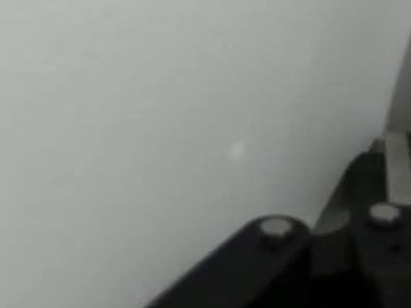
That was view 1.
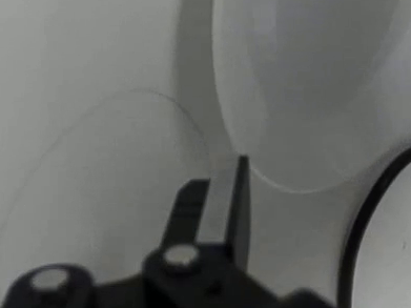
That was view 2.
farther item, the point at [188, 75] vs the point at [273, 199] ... point at [273, 199]
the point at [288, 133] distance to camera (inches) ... 10.9
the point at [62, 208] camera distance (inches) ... 8.2
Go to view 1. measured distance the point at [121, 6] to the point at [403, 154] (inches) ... 3.3
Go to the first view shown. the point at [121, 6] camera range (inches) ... 3.8
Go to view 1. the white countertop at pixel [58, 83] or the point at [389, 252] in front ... white countertop at pixel [58, 83]
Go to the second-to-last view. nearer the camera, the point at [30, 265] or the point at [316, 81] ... point at [30, 265]
